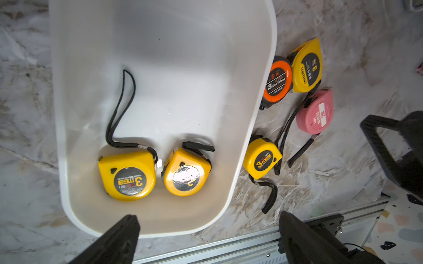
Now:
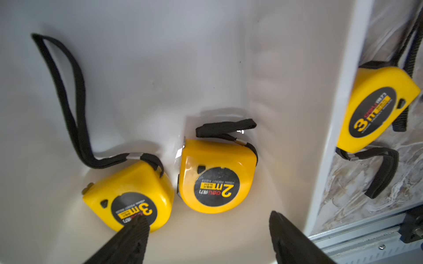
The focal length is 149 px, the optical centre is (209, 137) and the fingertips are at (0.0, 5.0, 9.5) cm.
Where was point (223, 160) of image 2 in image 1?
[194, 163]
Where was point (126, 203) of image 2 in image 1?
[128, 174]
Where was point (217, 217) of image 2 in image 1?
[180, 199]
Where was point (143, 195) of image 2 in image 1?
[141, 172]
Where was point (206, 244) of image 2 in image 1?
[169, 214]
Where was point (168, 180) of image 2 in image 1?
[155, 169]
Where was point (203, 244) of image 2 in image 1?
[167, 214]
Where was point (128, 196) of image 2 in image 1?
[131, 170]
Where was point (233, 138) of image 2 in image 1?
[201, 154]
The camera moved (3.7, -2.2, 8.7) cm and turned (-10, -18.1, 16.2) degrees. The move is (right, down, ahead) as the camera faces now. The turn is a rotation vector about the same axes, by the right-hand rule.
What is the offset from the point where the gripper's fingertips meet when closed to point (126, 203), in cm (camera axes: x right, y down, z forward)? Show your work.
In image 1: (128, 174)
Lens distortion: small
With the camera's turn undone = (128, 174) rotated by (10, 18.1, -16.2) degrees = (191, 157)
Parallax in x = 191 − 126 = 65 px
Pixels from centre = 191 − 209 = -18 px
Depth = (focal length × move right − pixels from centre × move ahead) / parallax = (149 × 3.7 − (-18) × 8.7) / 65 = (551.3 − (-156.6)) / 65 = 707.9 / 65 = 10.9 cm
Right of the camera ≈ -6.0 cm
Down from the camera ≈ 4.5 cm
From the fingertips = (right, down, depth) − fingertips = (-6.0, 4.5, 10.9) − (0.0, 5.0, 9.5) = (-6.0, -0.5, 1.4) cm
Between the fingers? no
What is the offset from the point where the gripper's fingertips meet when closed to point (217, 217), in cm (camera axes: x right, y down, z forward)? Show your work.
In image 1: (180, 199)
Lens distortion: small
With the camera's turn undone = (180, 199) rotated by (10, 18.1, -16.2) degrees = (241, 169)
Parallax in y = 169 − 217 = -48 px
Pixels from centre = 169 − 137 = 32 px
Depth = (focal length × move down − pixels from centre × move ahead) / parallax = (149 × (-2.2) − 32 × 8.7) / (-48) = (-327.8 − 278.4) / (-48) = -606.2 / (-48) = 12.6 cm
Right of the camera ≈ 0.7 cm
Down from the camera ≈ 6.4 cm
From the fingertips = (right, down, depth) − fingertips = (0.7, 6.4, 12.6) − (0.0, 5.0, 9.5) = (0.7, 1.4, 3.1) cm
Between the fingers? no
